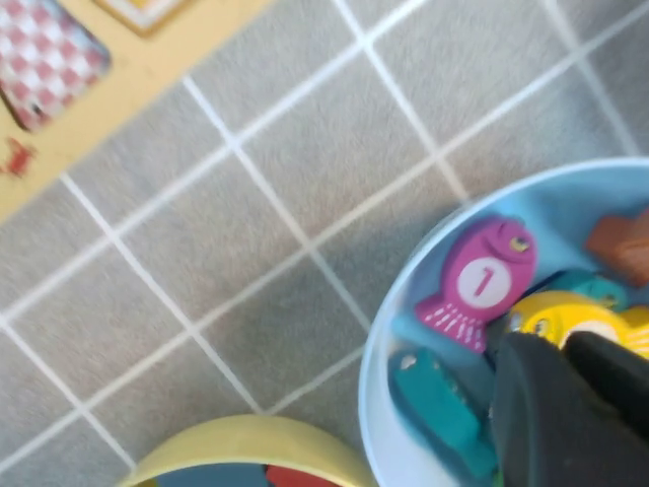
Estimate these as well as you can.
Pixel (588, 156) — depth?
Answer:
Somewhere near 18.7 cm.
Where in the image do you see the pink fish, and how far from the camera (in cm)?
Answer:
(477, 284), 18.1 cm
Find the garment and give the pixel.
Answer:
I can't see the garment here.
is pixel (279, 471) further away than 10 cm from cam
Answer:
yes
